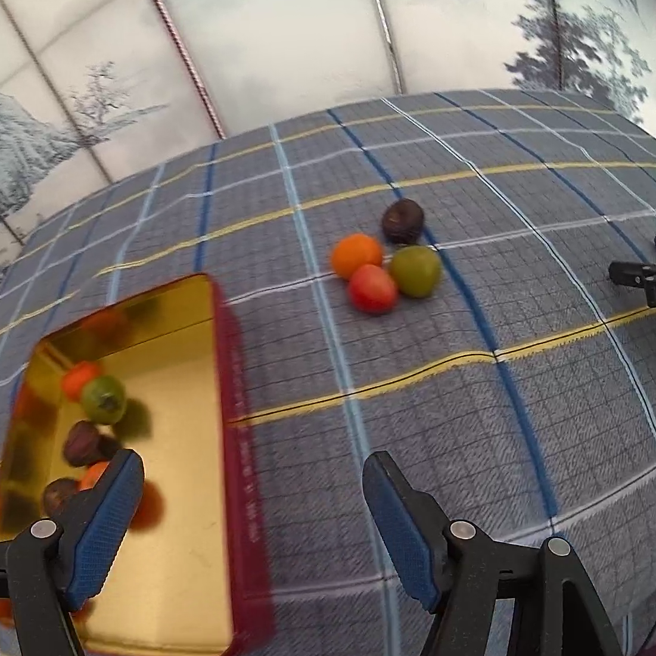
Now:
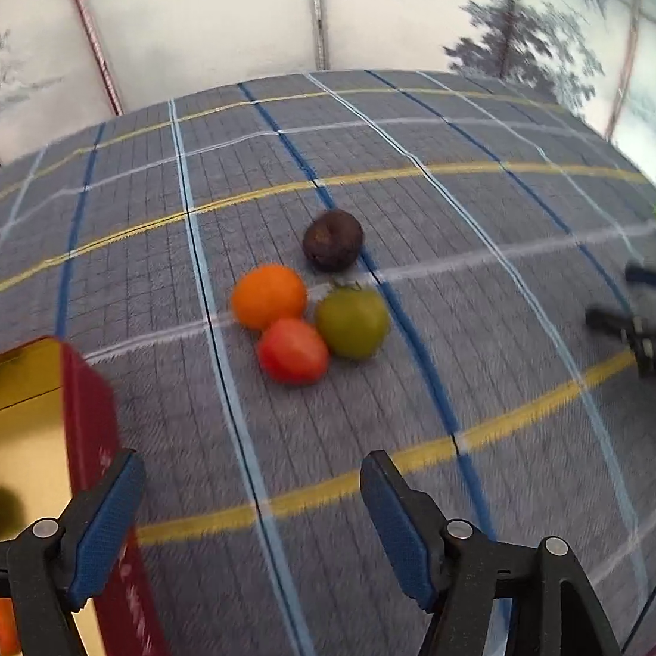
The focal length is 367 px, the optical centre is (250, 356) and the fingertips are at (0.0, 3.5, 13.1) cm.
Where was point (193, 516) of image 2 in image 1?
[297, 400]
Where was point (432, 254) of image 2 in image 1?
[481, 232]
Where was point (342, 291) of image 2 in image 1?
[407, 249]
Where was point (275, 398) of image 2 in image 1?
[361, 323]
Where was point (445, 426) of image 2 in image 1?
[487, 344]
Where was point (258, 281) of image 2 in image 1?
[348, 245]
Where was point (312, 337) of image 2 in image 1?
[386, 277]
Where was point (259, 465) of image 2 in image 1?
[348, 366]
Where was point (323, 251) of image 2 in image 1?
[395, 228]
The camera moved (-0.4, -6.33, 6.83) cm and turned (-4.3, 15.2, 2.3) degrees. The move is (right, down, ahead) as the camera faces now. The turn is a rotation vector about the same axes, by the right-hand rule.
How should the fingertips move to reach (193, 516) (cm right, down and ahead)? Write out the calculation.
Match in image 1: (297, 400)
Lens distortion: too large to triangulate
Depth by eye ≈ 15.7 cm
Right of the camera ≈ -2.7 cm
Down from the camera ≈ 7.4 cm
From the fingertips = (right, down, depth) - fingertips = (-2.7, 7.4, 15.7) - (0.0, 3.5, 13.1) = (-2.7, 3.9, 2.6) cm
Would the fingertips close on that exact spot? no
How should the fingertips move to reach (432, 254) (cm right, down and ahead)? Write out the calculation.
Match in image 1: (481, 232)
Lens distortion: too large to triangulate
Depth by eye ≈ 21.8 cm
Right of the camera ≈ 12.2 cm
Down from the camera ≈ -6.9 cm
From the fingertips = (right, down, depth) - fingertips = (12.2, -6.9, 21.8) - (0.0, 3.5, 13.1) = (12.2, -10.4, 8.7) cm
Would the fingertips close on that exact spot? no
